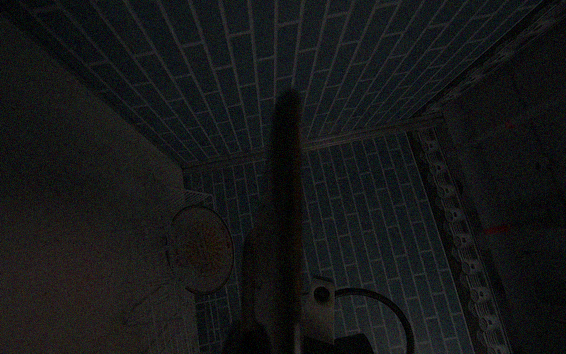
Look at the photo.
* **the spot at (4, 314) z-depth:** 18.3 centimetres.
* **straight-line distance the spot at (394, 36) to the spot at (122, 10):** 47.2 centimetres.
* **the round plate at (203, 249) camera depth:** 52.2 centimetres.
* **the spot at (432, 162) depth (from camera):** 88.7 centimetres.
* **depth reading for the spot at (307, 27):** 41.9 centimetres.
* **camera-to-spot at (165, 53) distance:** 38.8 centimetres.
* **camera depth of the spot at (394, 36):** 49.7 centimetres.
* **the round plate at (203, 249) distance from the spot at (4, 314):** 35.0 centimetres.
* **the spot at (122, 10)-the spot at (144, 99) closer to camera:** The spot at (122, 10).
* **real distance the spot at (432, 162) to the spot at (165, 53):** 88.9 centimetres.
